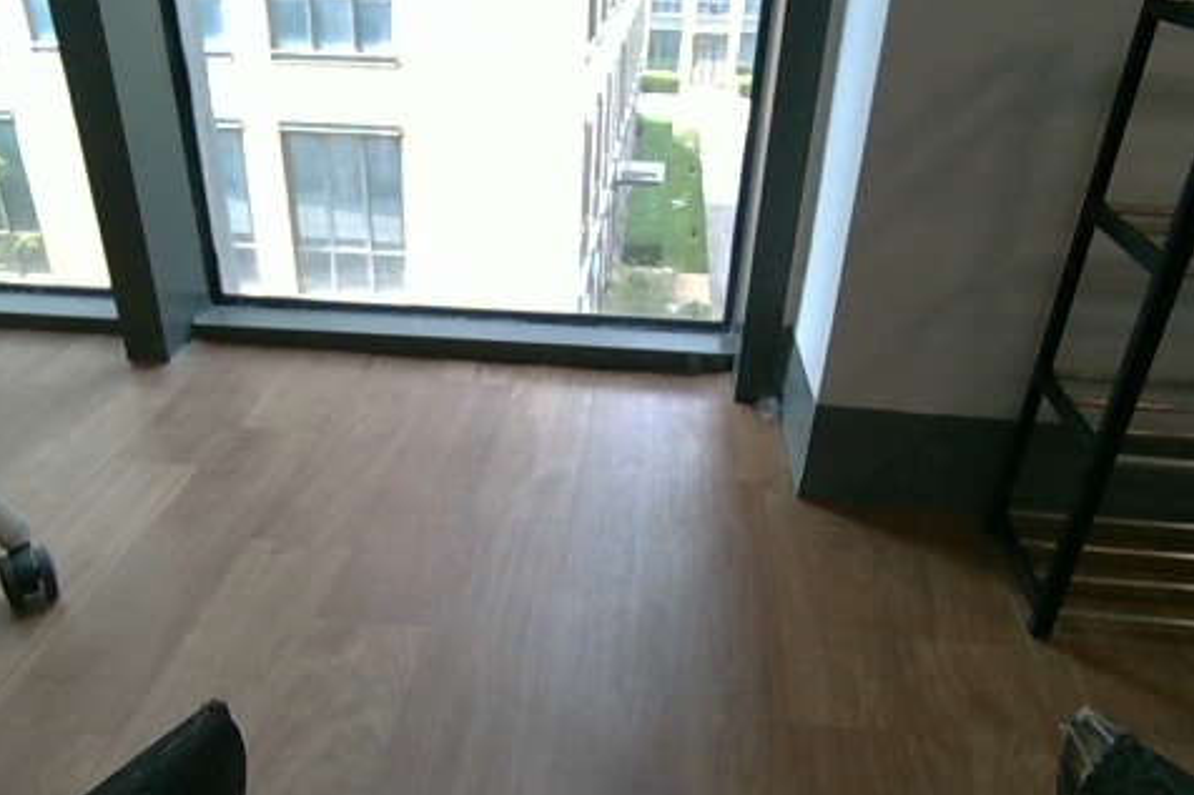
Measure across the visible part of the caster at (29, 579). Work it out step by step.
True size ≈ 6.0 cm
Edge pixels: (18, 547), (39, 609)
Size in pixels = sqrt((39 - 18)^2 + (609 - 547)^2) = 65 px
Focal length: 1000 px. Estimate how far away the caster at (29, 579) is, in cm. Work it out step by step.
Depth = focal length * true size / size in pixels = 1000 * 6.0 / 65 = 92.3 cm
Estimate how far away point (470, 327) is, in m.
1.53
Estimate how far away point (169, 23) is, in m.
1.39
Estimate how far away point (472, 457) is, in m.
1.18
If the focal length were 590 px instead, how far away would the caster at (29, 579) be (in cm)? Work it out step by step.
Depth = focal length * true size / size in pixels = 590 * 6.0 / 65 = 54.5 cm
